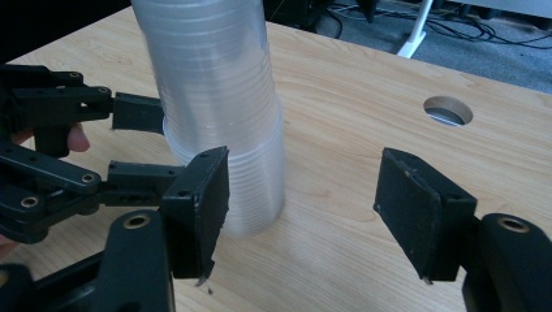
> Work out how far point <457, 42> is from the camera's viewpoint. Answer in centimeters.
About 152.1 cm.
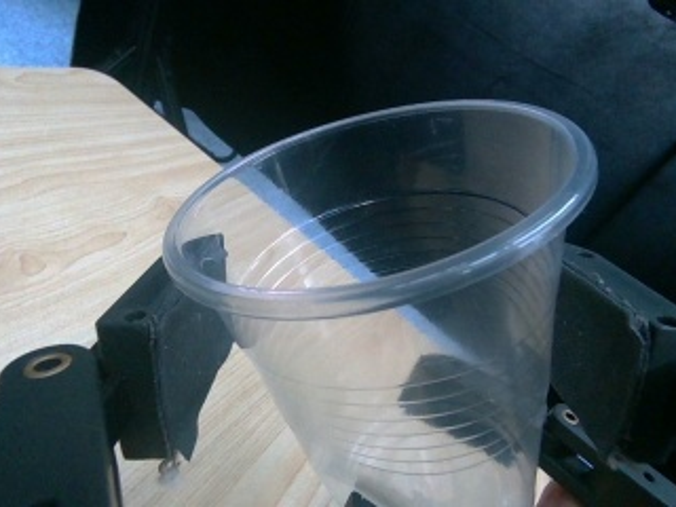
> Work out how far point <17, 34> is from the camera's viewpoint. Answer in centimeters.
About 149.8 cm.
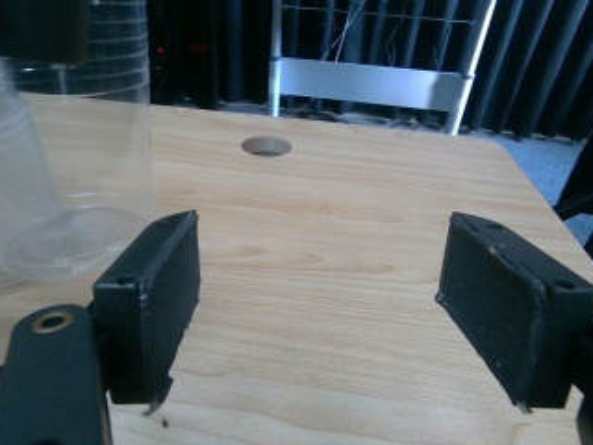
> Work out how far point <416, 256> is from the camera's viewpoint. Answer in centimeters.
About 27.2 cm.
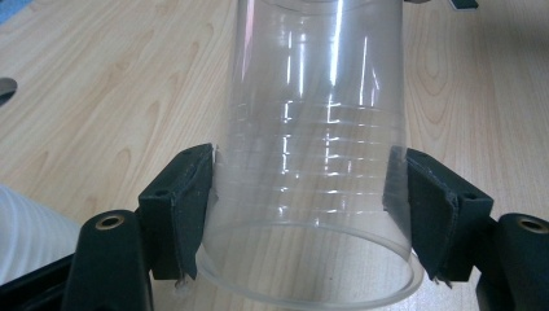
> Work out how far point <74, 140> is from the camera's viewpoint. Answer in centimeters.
About 22.4 cm.
